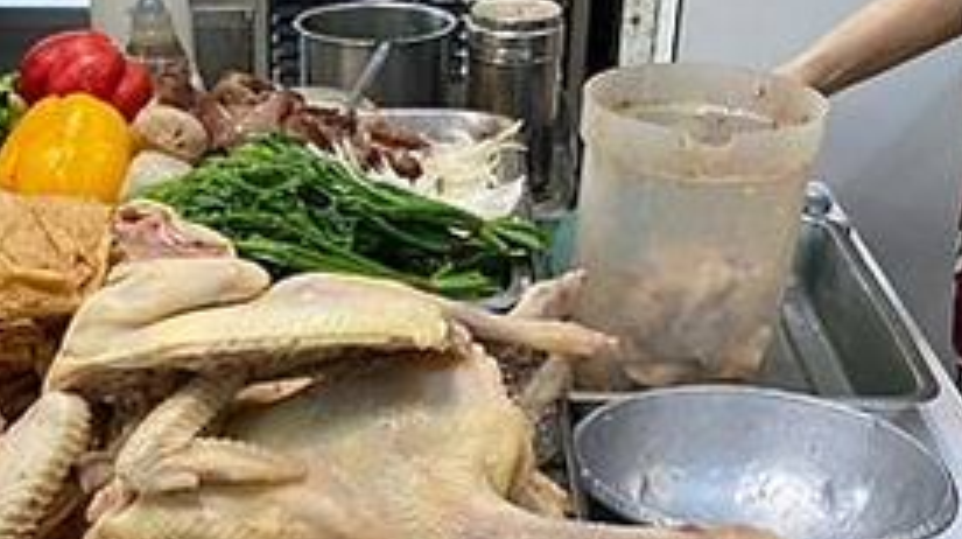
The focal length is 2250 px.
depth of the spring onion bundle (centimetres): 145
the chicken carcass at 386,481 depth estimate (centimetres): 110
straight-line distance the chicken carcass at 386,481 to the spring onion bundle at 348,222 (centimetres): 38
